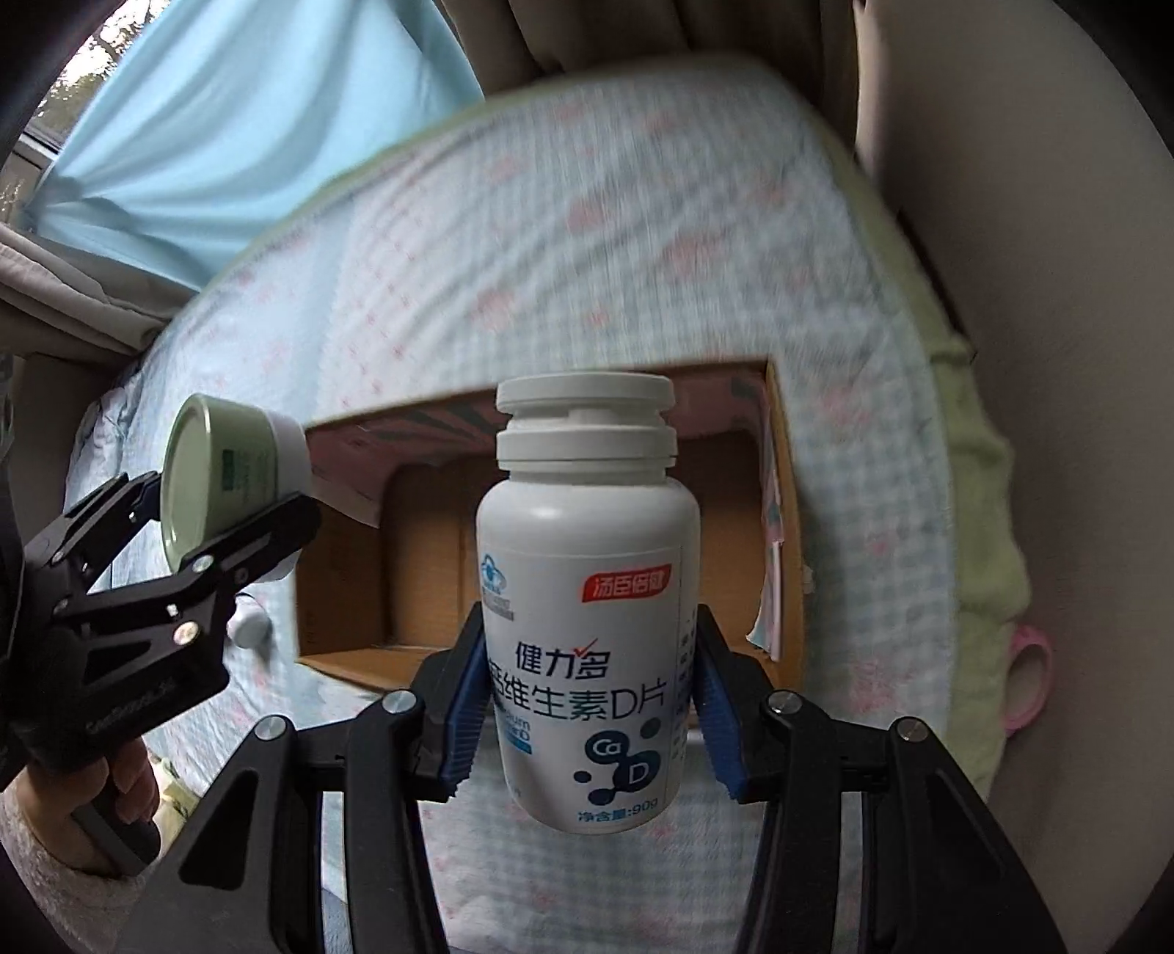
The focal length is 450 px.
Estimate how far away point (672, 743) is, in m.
0.10
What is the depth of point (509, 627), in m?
0.09
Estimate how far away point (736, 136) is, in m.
0.32
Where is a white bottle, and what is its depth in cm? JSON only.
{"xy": [588, 646], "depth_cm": 8.3}
